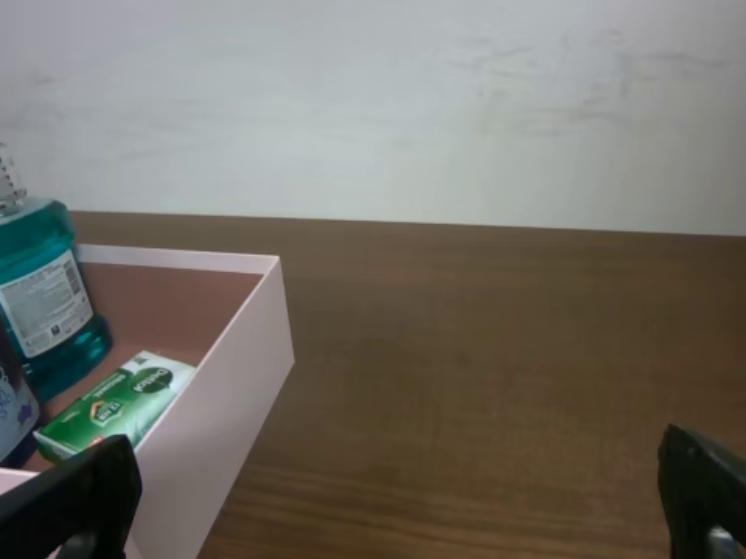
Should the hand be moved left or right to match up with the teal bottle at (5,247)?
left
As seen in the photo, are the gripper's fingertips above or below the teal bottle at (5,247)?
below
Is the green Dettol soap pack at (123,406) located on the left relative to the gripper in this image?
yes
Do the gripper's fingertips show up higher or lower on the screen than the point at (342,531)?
higher
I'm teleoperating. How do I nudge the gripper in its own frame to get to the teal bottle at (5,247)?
left by 23.5 cm, down by 4.1 cm and forward by 21.8 cm
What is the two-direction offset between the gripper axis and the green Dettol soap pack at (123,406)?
left by 16.0 cm and down by 13.0 cm
